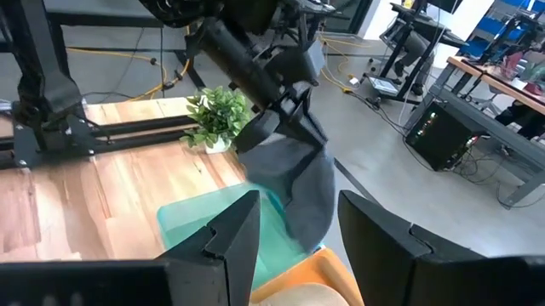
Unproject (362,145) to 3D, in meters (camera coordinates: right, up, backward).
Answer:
(0.811, 0.074, -2.631)

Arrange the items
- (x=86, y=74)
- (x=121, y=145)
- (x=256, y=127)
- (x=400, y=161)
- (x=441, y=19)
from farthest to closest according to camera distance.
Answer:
(x=441, y=19) > (x=400, y=161) > (x=86, y=74) > (x=121, y=145) > (x=256, y=127)

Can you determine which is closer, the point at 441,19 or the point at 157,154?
the point at 157,154

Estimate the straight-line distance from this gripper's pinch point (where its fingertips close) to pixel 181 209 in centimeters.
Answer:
44.7

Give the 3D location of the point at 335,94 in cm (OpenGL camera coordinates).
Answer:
(70.5, 70.2, -330.7)

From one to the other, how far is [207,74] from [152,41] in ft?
2.623

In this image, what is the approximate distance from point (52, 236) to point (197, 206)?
23.4cm

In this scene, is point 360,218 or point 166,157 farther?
point 166,157

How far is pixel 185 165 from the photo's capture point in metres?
0.649

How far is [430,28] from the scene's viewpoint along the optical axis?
9.569 feet

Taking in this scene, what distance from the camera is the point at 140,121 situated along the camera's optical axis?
691 millimetres

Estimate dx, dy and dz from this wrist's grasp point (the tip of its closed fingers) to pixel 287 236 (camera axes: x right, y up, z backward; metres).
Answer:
(0.011, -0.154, -0.467)

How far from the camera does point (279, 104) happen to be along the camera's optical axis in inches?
13.26

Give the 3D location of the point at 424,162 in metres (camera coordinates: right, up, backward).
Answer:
(1.446, -0.090, -2.703)

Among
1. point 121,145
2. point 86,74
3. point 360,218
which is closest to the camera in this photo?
point 360,218

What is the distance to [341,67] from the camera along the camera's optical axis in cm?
400.5

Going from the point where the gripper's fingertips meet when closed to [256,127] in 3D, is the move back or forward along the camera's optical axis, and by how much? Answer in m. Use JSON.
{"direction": "forward", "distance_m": 0.189}

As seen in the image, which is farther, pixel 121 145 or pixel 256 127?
pixel 121 145

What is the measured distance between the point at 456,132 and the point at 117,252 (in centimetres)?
272.6

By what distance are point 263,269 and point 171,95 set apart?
7.127ft

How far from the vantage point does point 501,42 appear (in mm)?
2566

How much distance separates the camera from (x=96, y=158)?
0.589 meters

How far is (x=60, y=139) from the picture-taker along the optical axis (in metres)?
0.539

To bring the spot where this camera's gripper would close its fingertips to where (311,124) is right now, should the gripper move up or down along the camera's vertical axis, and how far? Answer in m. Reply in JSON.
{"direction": "up", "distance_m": 0.058}

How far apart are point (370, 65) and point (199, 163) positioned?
4293 millimetres

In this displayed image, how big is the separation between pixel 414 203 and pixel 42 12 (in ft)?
7.833

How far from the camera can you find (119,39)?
2821mm
